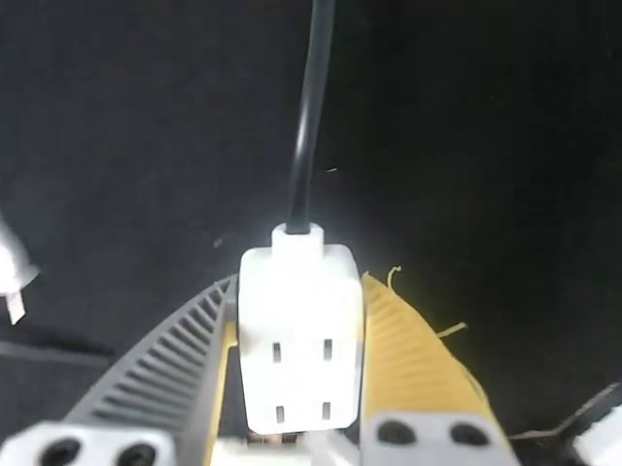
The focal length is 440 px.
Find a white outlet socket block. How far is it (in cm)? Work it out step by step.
Location: (301, 290)
Opposite edges: (239, 330), (363, 327)
Size in pixels = sqrt((363 - 239)**2 + (330 - 327)**2) = 124 px
Actual size ~ 3.2 cm
Depth = focal length * actual size / size in pixels = 440 * 3.2 / 124 = 11.4 cm
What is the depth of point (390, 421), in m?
0.077
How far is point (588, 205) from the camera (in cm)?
16.7
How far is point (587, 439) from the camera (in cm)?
23.4
